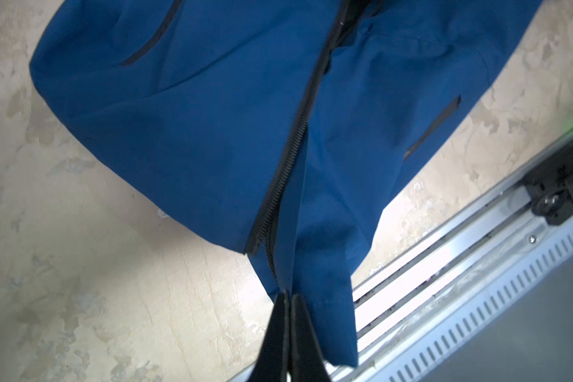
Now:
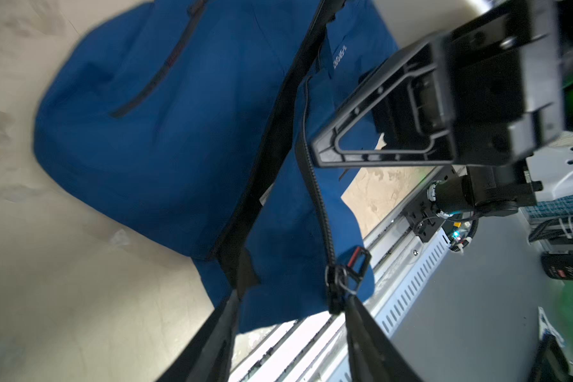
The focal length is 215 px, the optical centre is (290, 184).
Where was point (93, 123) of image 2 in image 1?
[110, 83]
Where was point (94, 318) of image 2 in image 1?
[152, 283]
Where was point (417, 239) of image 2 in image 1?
[540, 220]
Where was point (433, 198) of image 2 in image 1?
out of view
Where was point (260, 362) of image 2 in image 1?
hidden
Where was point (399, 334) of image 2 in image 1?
[485, 335]
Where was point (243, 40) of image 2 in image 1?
out of view
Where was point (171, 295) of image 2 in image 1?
[217, 268]
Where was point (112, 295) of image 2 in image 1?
[164, 264]
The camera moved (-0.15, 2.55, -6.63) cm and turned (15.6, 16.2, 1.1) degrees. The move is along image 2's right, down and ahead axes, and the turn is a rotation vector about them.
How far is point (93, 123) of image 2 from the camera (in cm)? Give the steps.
In image 1: (110, 83)
Lens distortion: small, but non-square pixels can throw off triangulation
Depth by eye ≈ 20.5 cm
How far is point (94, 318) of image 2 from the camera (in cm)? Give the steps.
In image 1: (152, 283)
Lens distortion: small, but non-square pixels can throw off triangulation
Depth by eye ≈ 20.2 cm
